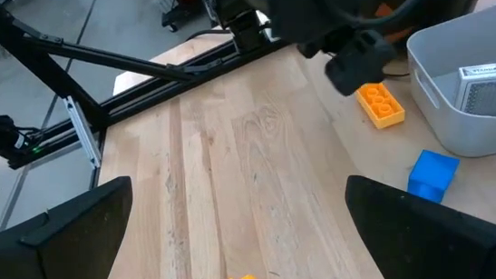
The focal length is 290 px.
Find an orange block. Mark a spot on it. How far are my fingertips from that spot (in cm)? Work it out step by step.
Where the fingertips would meet: at (238, 187), depth ≈ 10.9 cm
Orange block: at (384, 111), depth ≈ 37.2 cm
Forward = object depth - fingertip depth = 37.2 - 10.9 = 26.3 cm
Right of the fingertips ≈ 21.4 cm
Down from the fingertips ≈ -5.2 cm
Total distance = sqrt(forward^2 + right^2 + down^2) = sqrt(26.3^2 + 21.4^2 + (-5.2)^2) = 34.3 cm
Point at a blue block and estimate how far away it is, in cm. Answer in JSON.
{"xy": [435, 167], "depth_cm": 29.0}
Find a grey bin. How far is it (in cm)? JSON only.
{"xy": [455, 44], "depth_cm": 34.6}
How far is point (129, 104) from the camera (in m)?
0.653
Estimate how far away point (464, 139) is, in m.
0.291
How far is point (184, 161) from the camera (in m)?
0.490
